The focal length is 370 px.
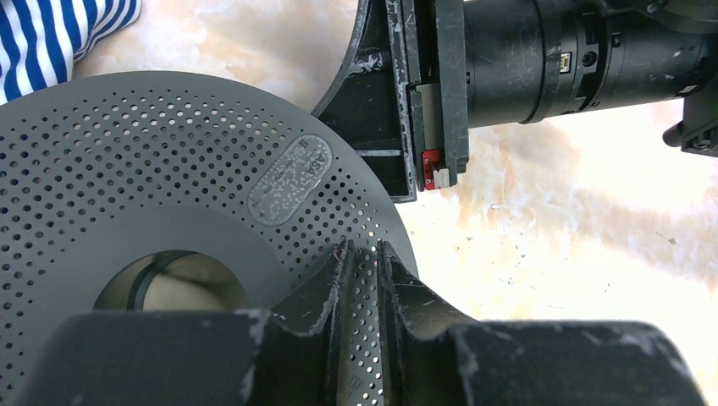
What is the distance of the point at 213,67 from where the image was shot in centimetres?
21.9

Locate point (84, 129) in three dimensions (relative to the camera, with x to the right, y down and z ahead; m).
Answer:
(-0.106, -0.028, 0.137)

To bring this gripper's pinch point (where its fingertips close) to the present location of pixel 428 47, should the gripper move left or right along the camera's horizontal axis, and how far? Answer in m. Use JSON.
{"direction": "right", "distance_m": 0.025}

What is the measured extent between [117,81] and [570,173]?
287 millimetres

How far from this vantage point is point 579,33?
14.1 cm

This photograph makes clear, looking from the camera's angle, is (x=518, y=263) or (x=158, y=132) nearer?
(x=158, y=132)

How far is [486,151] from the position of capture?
0.259 meters

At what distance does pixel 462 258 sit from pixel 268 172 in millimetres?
147

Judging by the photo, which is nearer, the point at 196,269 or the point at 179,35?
the point at 196,269

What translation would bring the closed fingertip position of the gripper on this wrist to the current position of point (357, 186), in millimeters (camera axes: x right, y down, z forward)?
(-3, -26, 5)

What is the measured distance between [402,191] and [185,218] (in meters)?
0.092

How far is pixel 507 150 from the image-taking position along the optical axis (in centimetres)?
26.3

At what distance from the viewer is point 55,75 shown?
165 millimetres

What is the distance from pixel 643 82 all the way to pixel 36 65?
262 mm

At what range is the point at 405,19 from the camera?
132 millimetres

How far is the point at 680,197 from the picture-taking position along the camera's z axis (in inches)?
11.81

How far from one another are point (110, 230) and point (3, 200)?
3.5 centimetres

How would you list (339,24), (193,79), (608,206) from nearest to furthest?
(193,79), (339,24), (608,206)

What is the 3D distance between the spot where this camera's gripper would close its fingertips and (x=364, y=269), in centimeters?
0.9

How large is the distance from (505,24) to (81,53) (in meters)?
0.206

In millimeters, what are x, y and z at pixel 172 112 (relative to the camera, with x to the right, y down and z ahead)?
(-77, -37, 146)

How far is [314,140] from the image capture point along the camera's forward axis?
154 mm

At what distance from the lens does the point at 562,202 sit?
0.269 m

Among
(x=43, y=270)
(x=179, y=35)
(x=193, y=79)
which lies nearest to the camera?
(x=43, y=270)

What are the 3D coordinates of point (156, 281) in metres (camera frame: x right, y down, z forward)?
(-0.088, 0.033, 0.153)

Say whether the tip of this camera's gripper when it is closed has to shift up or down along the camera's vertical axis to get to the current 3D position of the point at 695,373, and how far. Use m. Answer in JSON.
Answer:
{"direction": "down", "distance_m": 0.111}

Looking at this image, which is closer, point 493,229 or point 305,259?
point 305,259
